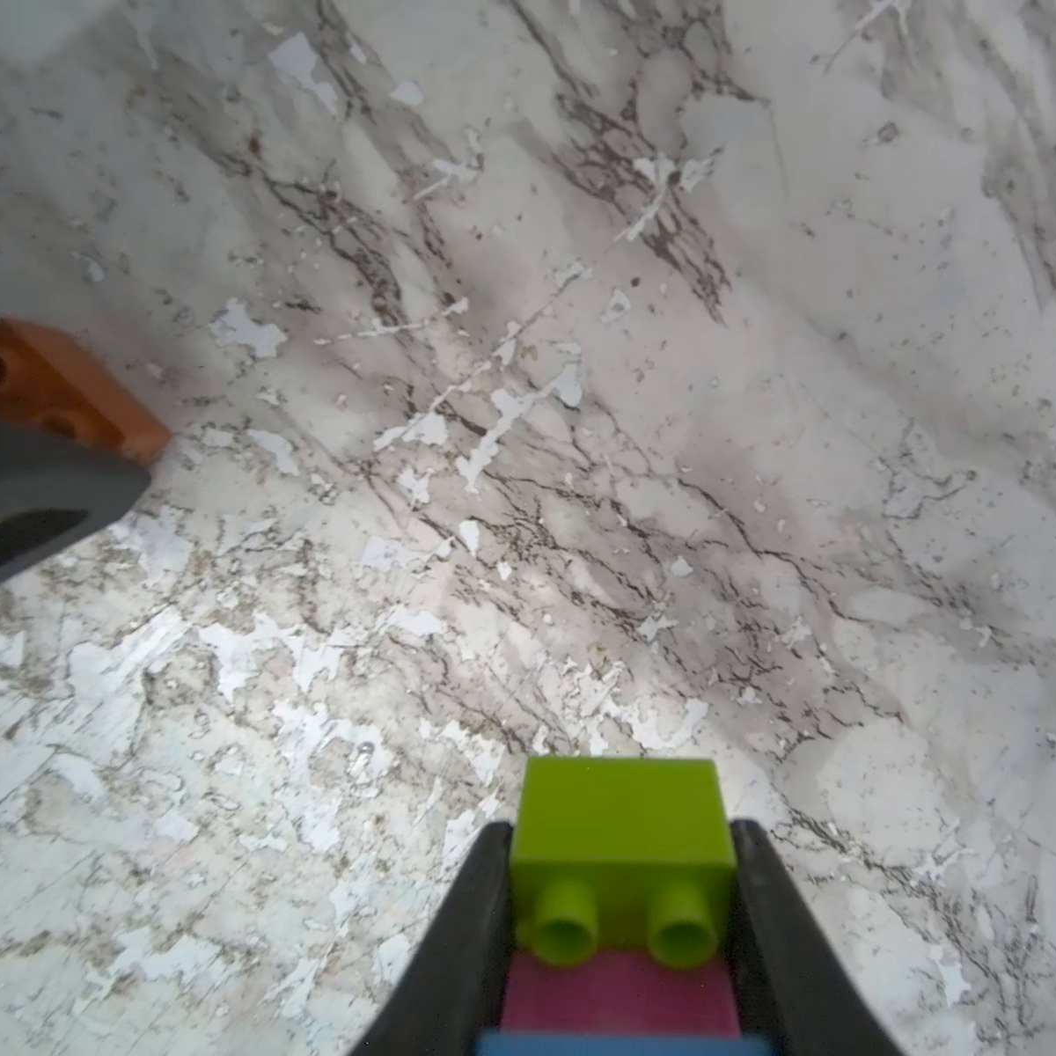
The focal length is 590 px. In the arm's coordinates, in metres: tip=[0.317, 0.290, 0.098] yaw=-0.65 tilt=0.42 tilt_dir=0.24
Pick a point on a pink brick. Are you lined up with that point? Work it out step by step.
Pink brick: pixel (616, 995)
Going straight down, the gripper lands at: (610, 863)
Error right in the image ≈ -0.004 m
Error up in the image ≈ -0.005 m
Image right, in the arm's axes = (cos(yaw), sin(yaw)) = (cos(-0.65), sin(-0.65)) = (0.796, -0.605)
Image up, in the arm's axes = (-sin(yaw), cos(yaw)) = (0.605, 0.796)
Move = error right × image right + error up × image up = -0.004 × (0.796, -0.605) + (-0.005) × (0.605, 0.796) = (-0.006, -0.002) m
Goal = tip + move = (0.317, 0.290) + (-0.006, -0.002) = (0.311, 0.288) m
Distance to move = √((-0.006)² + (-0.002)²) = 0.006 m
Lined up (within 0.02 m)? 0.006 < 0.02, so yes
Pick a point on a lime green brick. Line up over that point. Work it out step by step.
Lime green brick: pixel (622, 860)
Going straight down, the gripper lands at: (610, 863)
Error right in the image ≈ -0.002 m
Error up in the image ≈ 0.011 m
Image right, in the arm's axes = (cos(yaw), sin(yaw)) = (cos(-0.65), sin(-0.65)) = (0.796, -0.605)
Image up, in the arm's axes = (-sin(yaw), cos(yaw)) = (0.605, 0.796)
Move = error right × image right + error up × image up = -0.002 × (0.796, -0.605) + 0.011 × (0.605, 0.796) = (0.005, 0.010) m
Goal = tip + move = (0.317, 0.290) + (0.005, 0.010) = (0.322, 0.300) m
Distance to move = √(0.005² + 0.010²) = 0.011 m
Lined up before moving (within 0.02 m)? 0.011 < 0.02, so yes
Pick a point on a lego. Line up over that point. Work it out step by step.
Lego: pixel (24, 376)
Going straight down, the gripper lands at: (610, 863)
Error right in the image ≈ -0.103 m
Error up in the image ≈ 0.074 m
Image right, in the arm's axes = (cos(yaw), sin(yaw)) = (cos(-0.65), sin(-0.65)) = (0.796, -0.605)
Image up, in the arm's axes = (-sin(yaw), cos(yaw)) = (0.605, 0.796)
Move = error right × image right + error up × image up = -0.103 × (0.796, -0.605) + 0.074 × (0.605, 0.796) = (-0.037, 0.121) m
Goal = tip + move = (0.317, 0.290) + (-0.037, 0.121) = (0.280, 0.411) m
Distance to move = √((-0.037)² + 0.121²) = 0.127 m
Lined up before moving (within 0.02 m)? 0.127 ≥ 0.02, so no
